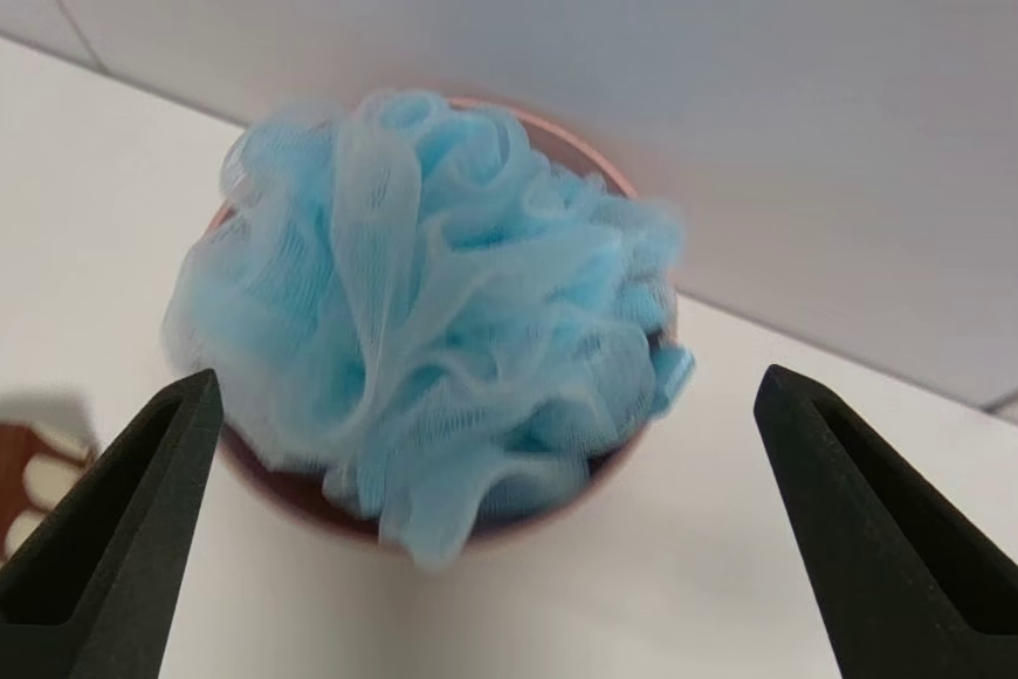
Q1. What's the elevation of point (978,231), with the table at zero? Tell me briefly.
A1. Its height is 9.3 cm.

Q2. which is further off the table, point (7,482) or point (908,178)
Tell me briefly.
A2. It's point (908,178).

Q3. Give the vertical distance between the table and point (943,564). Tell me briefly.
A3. It's 19.8 cm up.

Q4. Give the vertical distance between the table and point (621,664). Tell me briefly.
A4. Its height is 0.0 cm.

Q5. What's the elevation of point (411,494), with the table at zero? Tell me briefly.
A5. It's 6.9 cm up.

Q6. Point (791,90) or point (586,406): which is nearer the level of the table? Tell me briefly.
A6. It's point (586,406).

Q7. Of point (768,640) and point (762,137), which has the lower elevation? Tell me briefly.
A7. Point (768,640) is lower.

